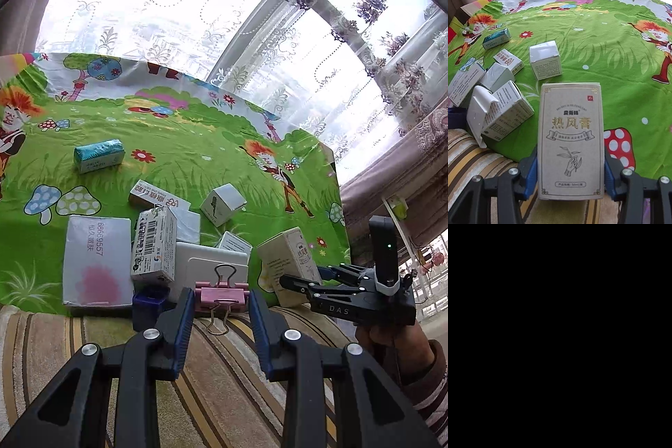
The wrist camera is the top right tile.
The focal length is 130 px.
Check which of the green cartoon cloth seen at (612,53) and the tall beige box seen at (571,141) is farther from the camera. The green cartoon cloth, I'd say.
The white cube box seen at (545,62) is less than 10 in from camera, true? yes
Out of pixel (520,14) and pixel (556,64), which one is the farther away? Pixel (520,14), it's more distant.
